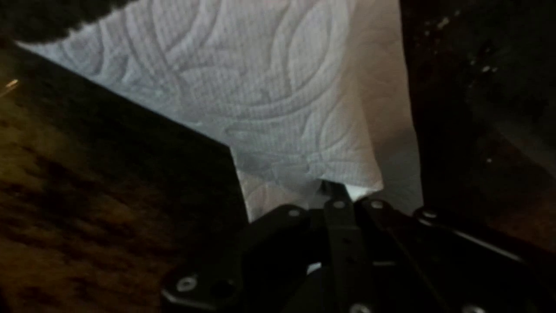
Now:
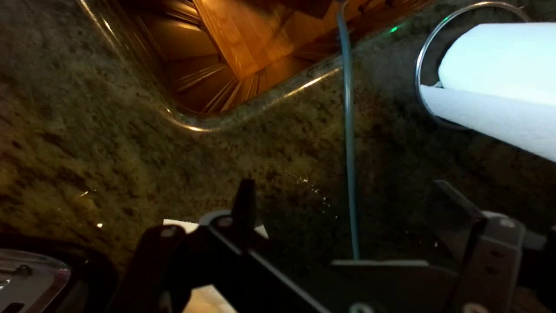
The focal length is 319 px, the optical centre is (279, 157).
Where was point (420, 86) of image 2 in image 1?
out of view
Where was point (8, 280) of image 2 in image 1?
out of view
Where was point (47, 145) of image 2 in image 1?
out of view
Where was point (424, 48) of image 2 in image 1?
out of view
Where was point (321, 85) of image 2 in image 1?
out of view
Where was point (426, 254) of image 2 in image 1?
out of view
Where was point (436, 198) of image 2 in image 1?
on the gripper
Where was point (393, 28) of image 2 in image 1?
out of view
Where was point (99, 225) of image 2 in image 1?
out of view
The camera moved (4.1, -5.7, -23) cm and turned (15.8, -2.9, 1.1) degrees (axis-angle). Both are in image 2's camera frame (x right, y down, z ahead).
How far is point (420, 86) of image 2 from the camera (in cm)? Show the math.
In image 1: out of view, so can't triangulate
Depth by eye ≈ 32.9 cm
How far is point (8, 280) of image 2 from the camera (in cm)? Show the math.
In image 1: out of view, so can't triangulate
Depth by eye ≈ 30.9 cm
